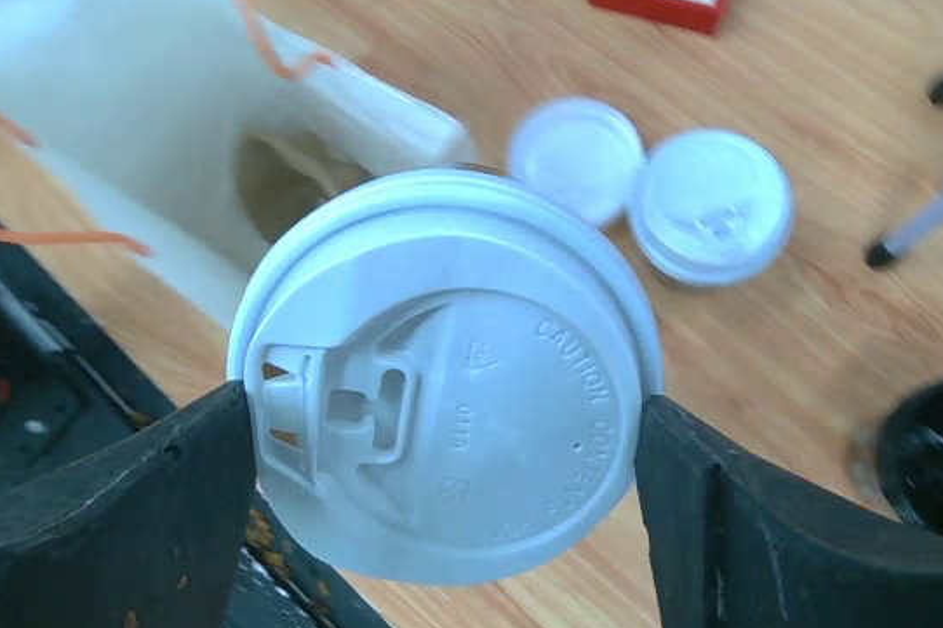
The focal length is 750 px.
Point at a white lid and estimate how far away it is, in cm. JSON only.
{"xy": [444, 354], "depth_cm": 13.4}
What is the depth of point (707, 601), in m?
0.099
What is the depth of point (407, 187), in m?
0.129
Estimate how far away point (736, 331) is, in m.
0.499
